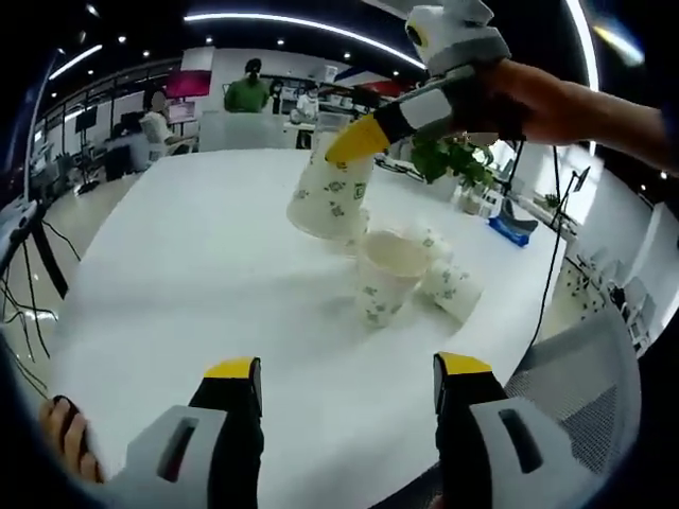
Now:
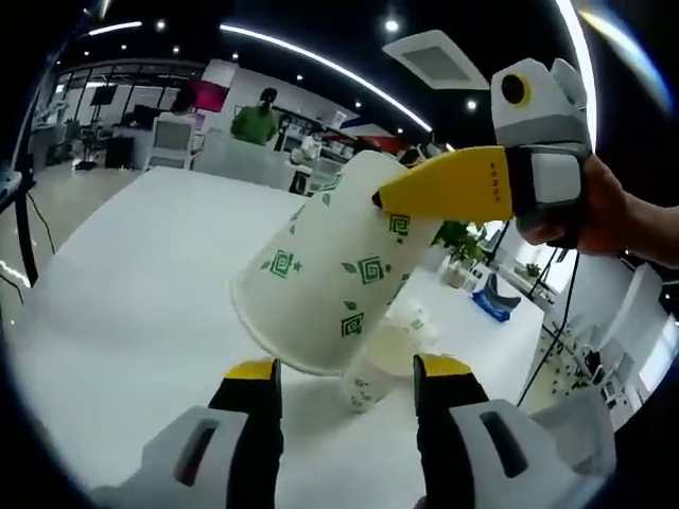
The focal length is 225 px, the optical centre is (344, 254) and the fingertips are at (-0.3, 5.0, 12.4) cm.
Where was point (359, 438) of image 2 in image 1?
[378, 352]
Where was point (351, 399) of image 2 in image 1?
[366, 313]
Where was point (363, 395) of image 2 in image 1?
[375, 304]
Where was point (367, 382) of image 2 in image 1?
[376, 288]
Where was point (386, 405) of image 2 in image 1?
[403, 321]
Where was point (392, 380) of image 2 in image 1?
[399, 282]
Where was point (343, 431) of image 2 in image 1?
[361, 344]
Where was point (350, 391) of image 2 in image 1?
[364, 304]
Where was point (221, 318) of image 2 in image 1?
[244, 273]
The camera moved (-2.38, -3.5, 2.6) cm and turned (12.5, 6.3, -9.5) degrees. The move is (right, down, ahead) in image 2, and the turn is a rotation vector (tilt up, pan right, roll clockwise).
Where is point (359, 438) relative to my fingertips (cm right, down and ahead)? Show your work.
Match in image 1: (378, 352)
Lens distortion: too large to triangulate
Depth: about 17.9 cm
Right of the camera: about 1.5 cm
Down from the camera: about 19.5 cm
From the fingertips = (right, down, depth) - fingertips = (1.5, 19.5, 17.9) - (-0.3, 5.0, 12.4) = (1.8, 14.5, 5.5) cm
Between the fingers? no
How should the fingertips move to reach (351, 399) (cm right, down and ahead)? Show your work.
Match in image 1: (366, 313)
Lens distortion: too large to triangulate
Depth: about 20.2 cm
Right of the camera: about 0.8 cm
Down from the camera: about 15.3 cm
From the fingertips = (right, down, depth) - fingertips = (0.8, 15.3, 20.2) - (-0.3, 5.0, 12.4) = (1.1, 10.3, 7.8) cm
Between the fingers? no
